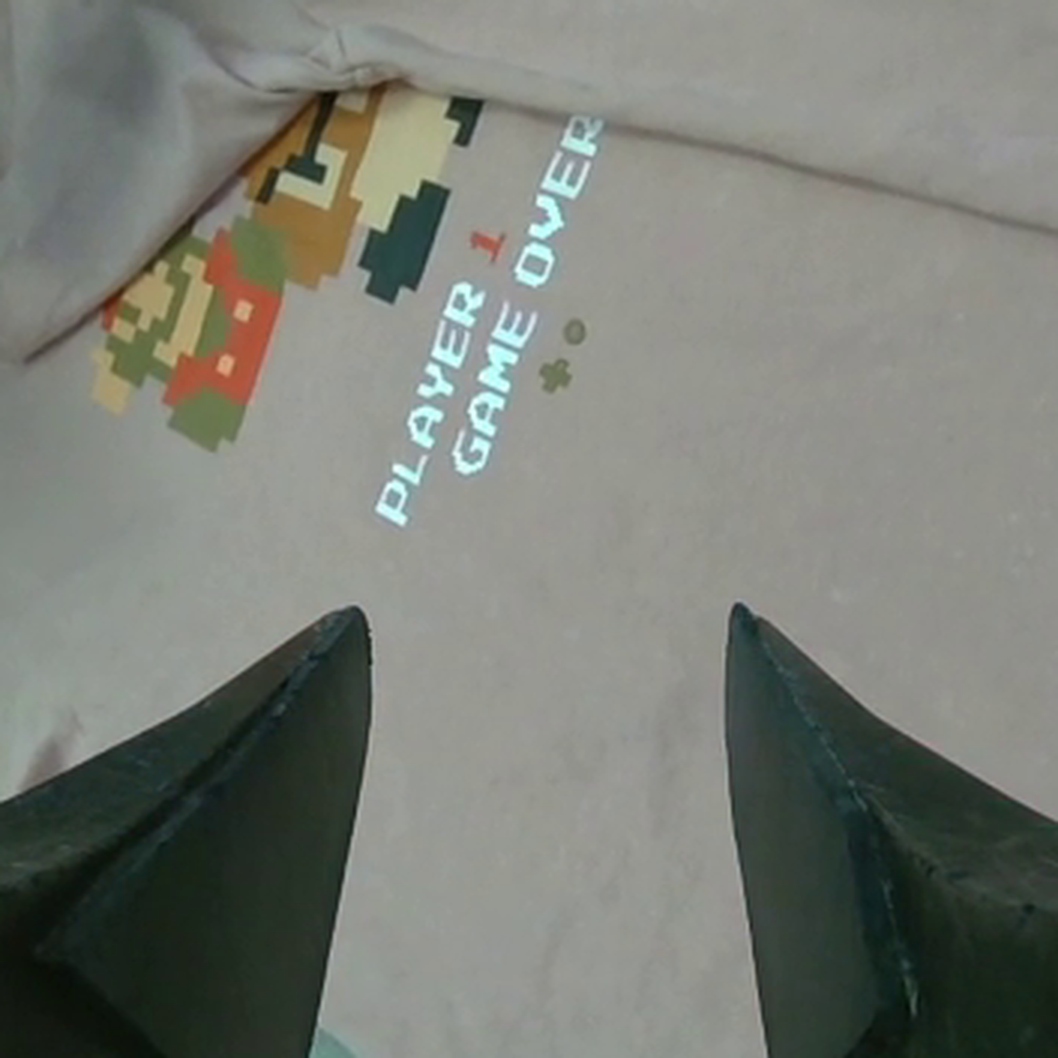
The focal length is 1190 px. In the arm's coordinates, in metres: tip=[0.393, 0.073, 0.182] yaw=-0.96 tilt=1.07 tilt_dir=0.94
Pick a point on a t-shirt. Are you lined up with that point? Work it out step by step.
T-shirt: at (531, 247)
Spot straight below the gripper: (913, 627)
Offset right in the picture ≈ -0.112 m
Offset up in the picture ≈ 0.114 m
Picture right, in the arm's axes = (cos(yaw), sin(yaw)) = (cos(-0.96), sin(-0.96)) = (0.574, -0.819)
Picture up, in the arm's axes = (-sin(yaw), cos(yaw)) = (0.819, 0.574)
Move = offset right * picture right + offset up * picture up = -0.112 * (0.574, -0.819) + 0.114 * (0.819, 0.574) = (0.029, 0.157) m
New position = tip + move = (0.393, 0.073) + (0.029, 0.157) = (0.422, 0.230) m
Length of the move = sqrt(0.029^2 + 0.157^2) = 0.160 m
Lined up (within 0.02 m)? 0.160 >= 0.02, so no
